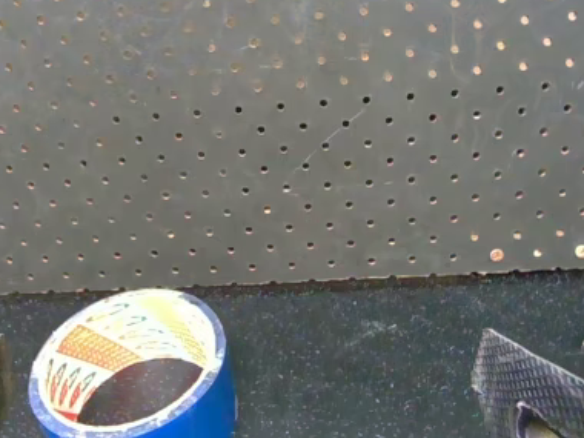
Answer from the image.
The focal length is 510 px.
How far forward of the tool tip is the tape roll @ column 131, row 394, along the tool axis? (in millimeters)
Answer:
113 millimeters
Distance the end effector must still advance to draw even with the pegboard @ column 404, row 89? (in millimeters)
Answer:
217 millimeters
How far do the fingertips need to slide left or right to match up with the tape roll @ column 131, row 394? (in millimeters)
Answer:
left by 64 millimeters
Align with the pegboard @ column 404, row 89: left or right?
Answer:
right
